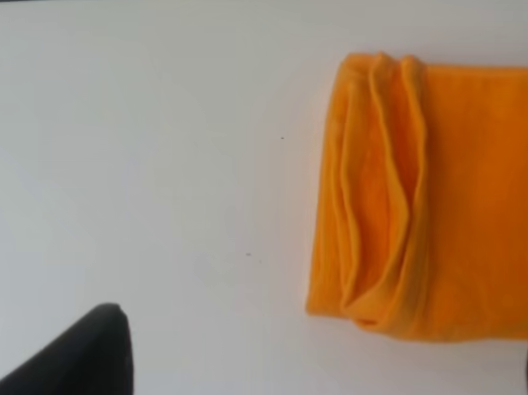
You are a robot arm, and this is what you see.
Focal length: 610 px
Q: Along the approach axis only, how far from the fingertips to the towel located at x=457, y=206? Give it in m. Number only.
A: 0.233
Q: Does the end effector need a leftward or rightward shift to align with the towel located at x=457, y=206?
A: right
